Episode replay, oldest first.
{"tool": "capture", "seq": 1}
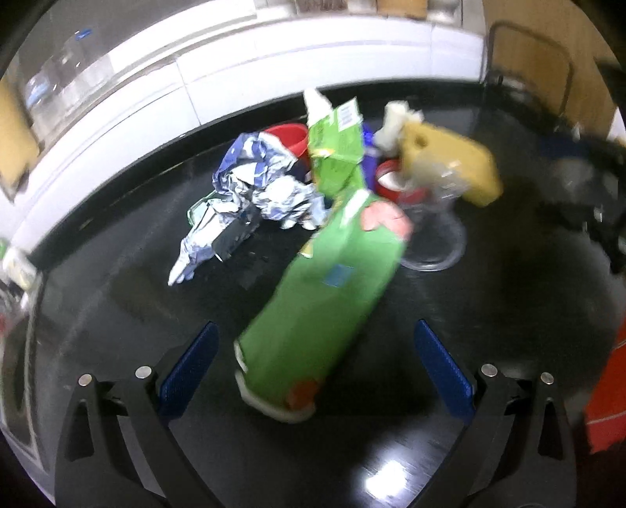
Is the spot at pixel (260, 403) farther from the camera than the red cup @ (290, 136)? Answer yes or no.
no
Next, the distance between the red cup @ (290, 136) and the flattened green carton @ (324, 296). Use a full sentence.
A straight line from the red cup @ (290, 136) to the flattened green carton @ (324, 296) would be 19.6 cm long.
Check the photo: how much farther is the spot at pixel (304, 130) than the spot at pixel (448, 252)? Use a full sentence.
The depth gap between the spot at pixel (448, 252) and the farther spot at pixel (304, 130) is 5.1 cm.
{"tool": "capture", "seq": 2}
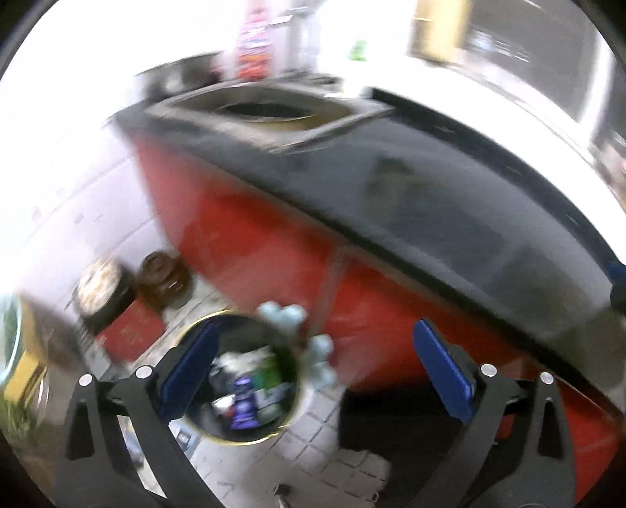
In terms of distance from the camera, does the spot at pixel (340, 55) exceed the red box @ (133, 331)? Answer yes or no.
no
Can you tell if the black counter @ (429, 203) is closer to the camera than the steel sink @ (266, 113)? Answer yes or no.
yes
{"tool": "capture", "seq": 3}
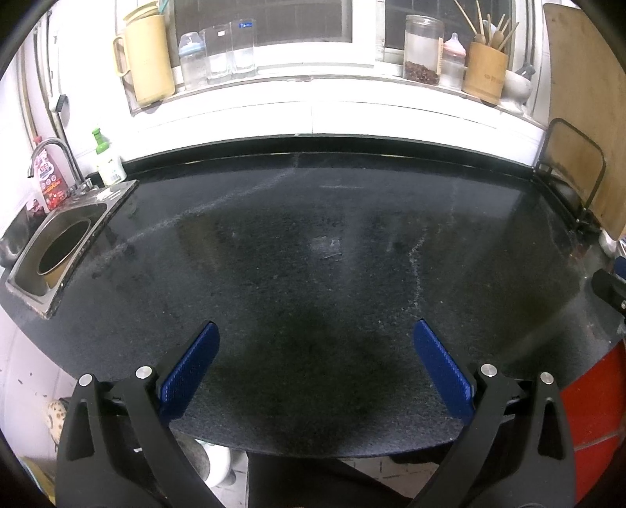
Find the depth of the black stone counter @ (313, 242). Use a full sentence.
Seen from the camera, the black stone counter @ (313, 242) lies at a depth of 30.1 cm.
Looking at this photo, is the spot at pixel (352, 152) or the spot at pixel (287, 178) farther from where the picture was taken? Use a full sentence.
Ranking the spot at pixel (352, 152) and the spot at pixel (287, 178) by depth, the farther comes out as the spot at pixel (352, 152).
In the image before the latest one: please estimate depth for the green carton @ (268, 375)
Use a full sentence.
By my estimate, the green carton @ (268, 375) is 50.9 cm from the camera.
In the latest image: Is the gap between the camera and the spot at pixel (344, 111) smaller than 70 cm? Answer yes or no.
yes
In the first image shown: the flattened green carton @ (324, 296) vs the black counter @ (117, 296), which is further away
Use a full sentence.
Comparing the black counter @ (117, 296) and the flattened green carton @ (324, 296), the more distant object is the black counter.
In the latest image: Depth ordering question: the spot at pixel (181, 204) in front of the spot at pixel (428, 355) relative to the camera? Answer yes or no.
no
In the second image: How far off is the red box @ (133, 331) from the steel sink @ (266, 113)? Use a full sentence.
In the real scene, the steel sink @ (266, 113) and the red box @ (133, 331) are separated by 82.4 cm, point to point.
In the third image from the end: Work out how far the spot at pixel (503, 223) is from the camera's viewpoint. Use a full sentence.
The photo places the spot at pixel (503, 223) at a depth of 18.1 cm.
